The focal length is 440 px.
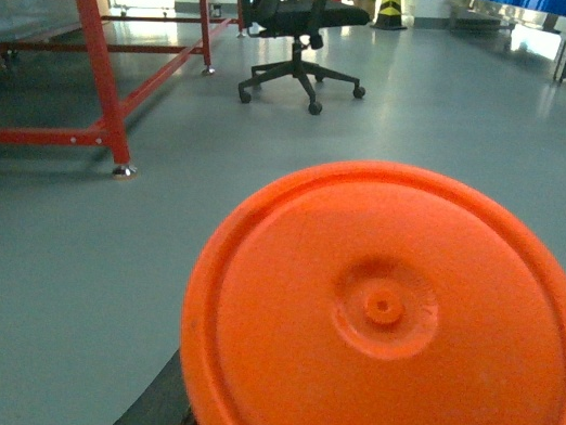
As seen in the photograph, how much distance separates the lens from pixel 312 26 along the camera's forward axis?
6.121 feet

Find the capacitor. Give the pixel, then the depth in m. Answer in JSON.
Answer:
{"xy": [390, 316], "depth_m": 0.063}

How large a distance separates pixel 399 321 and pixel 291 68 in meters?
2.218

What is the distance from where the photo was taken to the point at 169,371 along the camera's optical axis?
0.256 ft

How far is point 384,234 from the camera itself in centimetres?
6.5

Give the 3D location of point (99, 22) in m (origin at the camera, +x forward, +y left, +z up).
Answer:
(1.215, 0.506, 0.526)

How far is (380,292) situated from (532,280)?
2.2 cm

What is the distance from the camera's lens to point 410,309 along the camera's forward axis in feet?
0.208

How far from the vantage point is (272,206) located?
6.7 cm

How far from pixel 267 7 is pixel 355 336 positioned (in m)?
1.999

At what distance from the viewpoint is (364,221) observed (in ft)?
0.214

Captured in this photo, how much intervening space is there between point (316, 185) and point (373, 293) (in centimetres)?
1.8

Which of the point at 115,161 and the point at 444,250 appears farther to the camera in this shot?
the point at 115,161

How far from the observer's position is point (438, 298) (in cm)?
6.3

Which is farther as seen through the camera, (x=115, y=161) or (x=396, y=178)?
(x=115, y=161)

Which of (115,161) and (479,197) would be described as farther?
(115,161)

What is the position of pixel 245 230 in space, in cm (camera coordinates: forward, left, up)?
(6.7, 0.6, -0.3)

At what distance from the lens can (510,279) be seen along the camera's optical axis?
0.062 meters
